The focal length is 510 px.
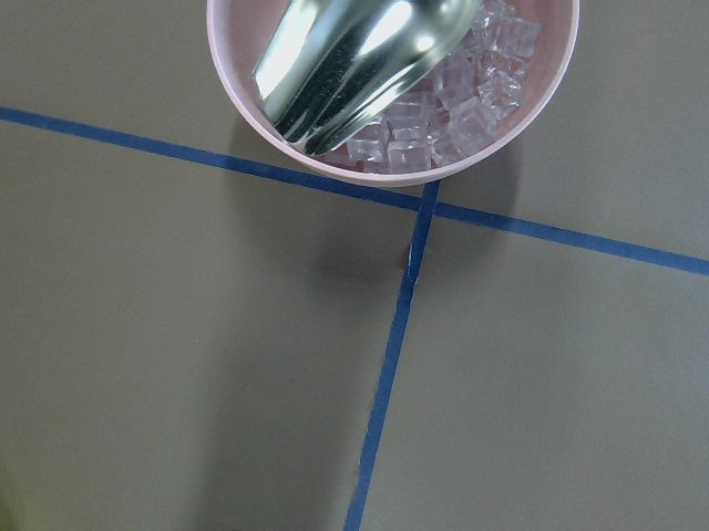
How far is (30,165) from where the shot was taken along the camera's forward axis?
0.38m

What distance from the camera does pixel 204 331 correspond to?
35.7 cm

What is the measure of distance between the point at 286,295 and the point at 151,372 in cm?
10.7

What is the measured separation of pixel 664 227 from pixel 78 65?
17.42 inches

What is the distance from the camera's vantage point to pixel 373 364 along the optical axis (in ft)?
1.14

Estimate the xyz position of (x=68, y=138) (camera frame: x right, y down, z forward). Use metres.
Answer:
(-0.215, -0.093, 0.381)

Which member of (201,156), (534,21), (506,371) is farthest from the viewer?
(201,156)

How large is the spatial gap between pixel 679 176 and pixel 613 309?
105 mm

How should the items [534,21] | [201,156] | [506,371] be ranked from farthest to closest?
1. [201,156]
2. [506,371]
3. [534,21]

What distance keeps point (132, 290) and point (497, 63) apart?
29.0 cm

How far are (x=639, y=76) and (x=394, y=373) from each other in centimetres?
27.3

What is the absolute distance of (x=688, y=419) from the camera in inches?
13.14

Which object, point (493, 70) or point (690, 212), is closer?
point (493, 70)

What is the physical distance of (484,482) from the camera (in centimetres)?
33.5

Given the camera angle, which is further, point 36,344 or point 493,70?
point 36,344

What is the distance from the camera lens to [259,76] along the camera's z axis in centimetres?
30.7

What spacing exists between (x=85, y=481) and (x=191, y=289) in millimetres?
148

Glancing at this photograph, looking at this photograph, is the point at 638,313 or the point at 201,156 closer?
the point at 638,313

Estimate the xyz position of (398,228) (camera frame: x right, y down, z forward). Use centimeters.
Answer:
(3.0, -2.5, 35.9)

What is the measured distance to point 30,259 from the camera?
371 millimetres

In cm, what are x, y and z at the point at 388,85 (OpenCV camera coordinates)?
(1.9, -10.4, 29.9)

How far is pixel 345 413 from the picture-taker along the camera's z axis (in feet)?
1.13

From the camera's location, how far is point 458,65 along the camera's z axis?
320 millimetres
